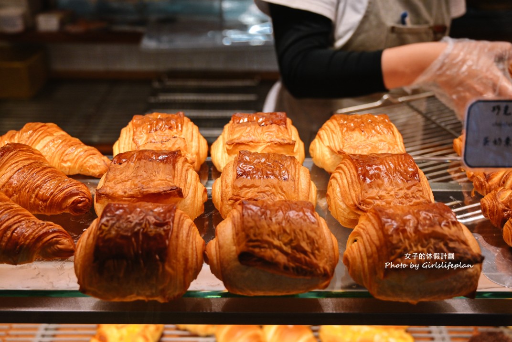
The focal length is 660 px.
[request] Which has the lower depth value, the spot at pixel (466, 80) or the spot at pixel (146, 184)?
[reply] I'd say the spot at pixel (146, 184).
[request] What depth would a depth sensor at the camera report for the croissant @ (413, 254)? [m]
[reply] It's roughly 0.569 m from the lens.
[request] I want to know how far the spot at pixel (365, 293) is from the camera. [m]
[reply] The spot at pixel (365, 293) sits about 0.594 m away.
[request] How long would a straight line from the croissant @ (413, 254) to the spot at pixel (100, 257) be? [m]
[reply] I'd say 0.270 m.
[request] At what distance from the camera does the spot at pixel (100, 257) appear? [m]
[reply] It's roughly 0.566 m from the lens.
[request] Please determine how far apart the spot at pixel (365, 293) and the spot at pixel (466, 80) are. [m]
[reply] roughly 0.386 m
